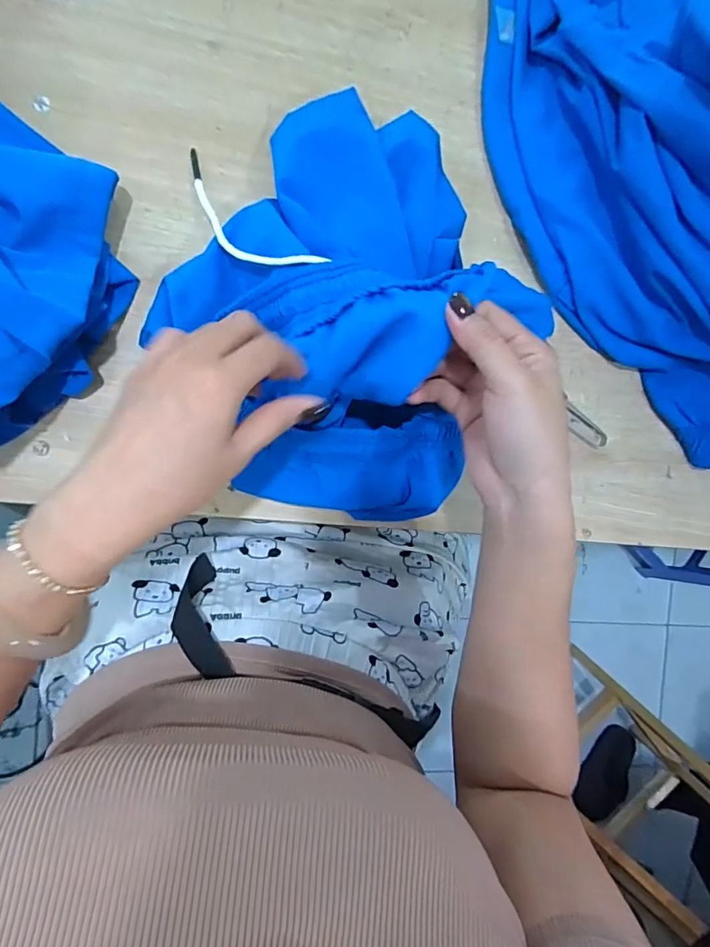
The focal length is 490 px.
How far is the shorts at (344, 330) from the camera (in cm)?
32.9
